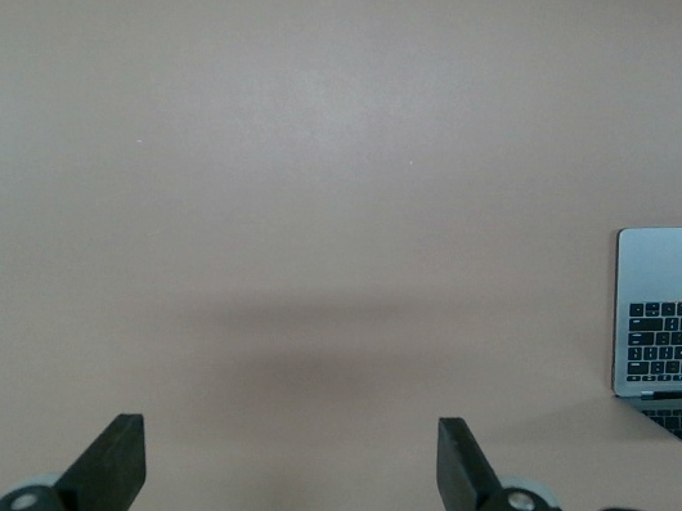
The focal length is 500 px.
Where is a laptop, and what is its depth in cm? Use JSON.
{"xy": [673, 274], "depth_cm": 60.3}
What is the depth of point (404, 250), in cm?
61.0
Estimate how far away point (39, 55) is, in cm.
59.5
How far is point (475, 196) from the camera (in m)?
0.602
